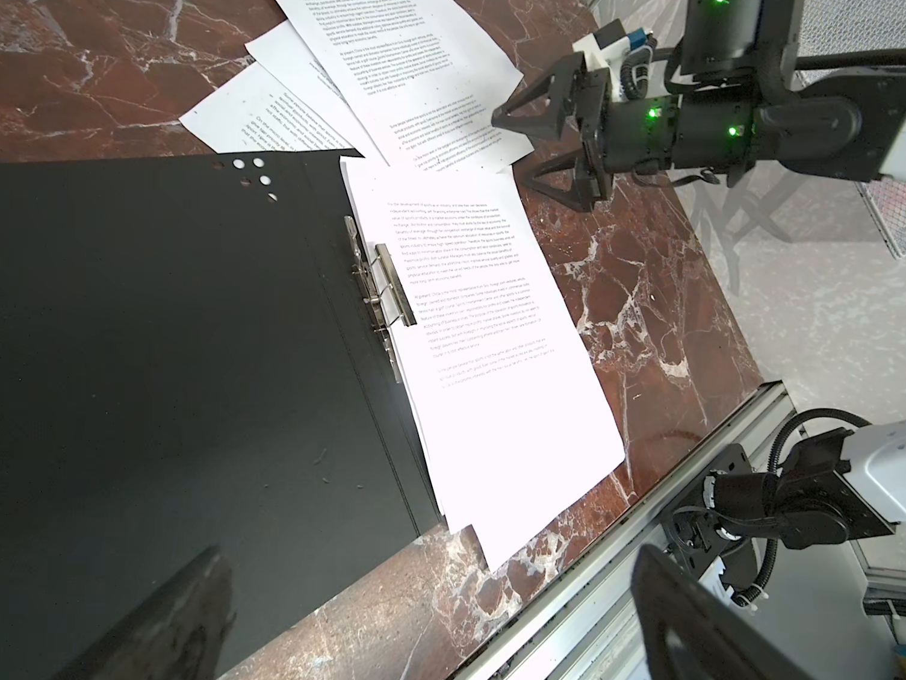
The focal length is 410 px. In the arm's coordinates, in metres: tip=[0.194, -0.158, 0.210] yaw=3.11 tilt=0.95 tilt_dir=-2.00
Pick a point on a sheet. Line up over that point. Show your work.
Sheet: at (519, 427)
Spot straight below the gripper: (276, 535)
Error right in the image ≈ 0.202 m
Error up in the image ≈ 0.078 m
Image right, in the arm's axes = (cos(yaw), sin(yaw)) = (cos(3.11), sin(3.11)) = (-1.000, 0.032)
Image up, in the arm's axes = (-sin(yaw), cos(yaw)) = (-0.032, -1.000)
Move = error right * image right + error up * image up = 0.202 * (-1.000, 0.032) + 0.078 * (-0.032, -1.000) = (-0.204, -0.072) m
New position = tip + move = (0.194, -0.158) + (-0.204, -0.072) = (-0.010, -0.230) m
Distance to move = sqrt((-0.204)^2 + (-0.072)^2) = 0.216 m
Lined up already (within 0.02 m)? 0.216 >= 0.02, so no
